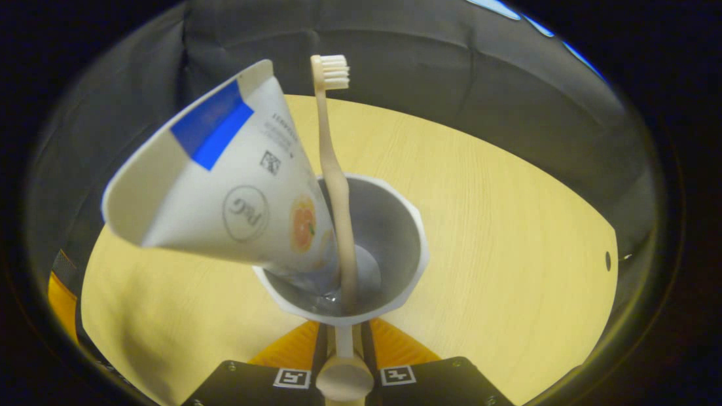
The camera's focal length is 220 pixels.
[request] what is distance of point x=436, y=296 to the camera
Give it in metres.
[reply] 0.174
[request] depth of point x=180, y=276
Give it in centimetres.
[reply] 15.4
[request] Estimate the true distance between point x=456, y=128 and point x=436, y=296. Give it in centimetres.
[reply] 35.2
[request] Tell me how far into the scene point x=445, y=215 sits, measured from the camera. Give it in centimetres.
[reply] 23.0
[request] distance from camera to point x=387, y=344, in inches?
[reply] 3.5
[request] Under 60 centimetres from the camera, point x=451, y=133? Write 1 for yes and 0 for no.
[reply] 1
